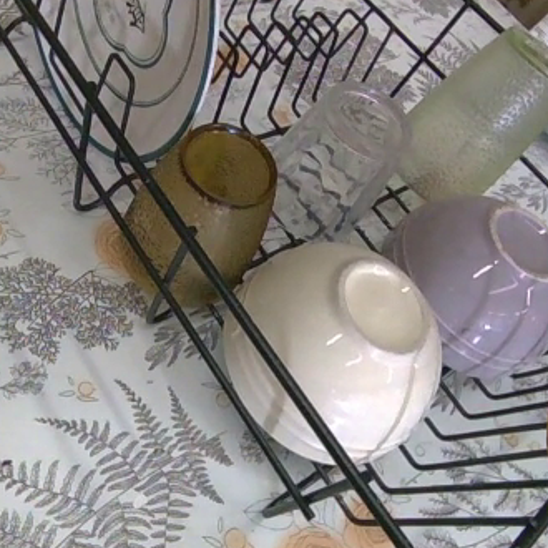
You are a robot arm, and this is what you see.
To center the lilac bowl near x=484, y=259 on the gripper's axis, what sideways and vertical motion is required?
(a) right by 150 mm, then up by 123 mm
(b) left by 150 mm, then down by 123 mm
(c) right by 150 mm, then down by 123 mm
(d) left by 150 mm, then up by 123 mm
c

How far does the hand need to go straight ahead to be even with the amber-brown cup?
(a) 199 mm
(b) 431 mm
a

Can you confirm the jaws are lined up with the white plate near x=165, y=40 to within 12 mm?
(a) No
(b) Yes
a

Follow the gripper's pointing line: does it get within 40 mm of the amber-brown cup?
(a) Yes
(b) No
b

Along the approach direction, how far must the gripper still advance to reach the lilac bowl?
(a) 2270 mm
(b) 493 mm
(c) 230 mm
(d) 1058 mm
c

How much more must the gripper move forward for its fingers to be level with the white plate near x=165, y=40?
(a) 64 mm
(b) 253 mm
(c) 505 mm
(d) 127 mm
b

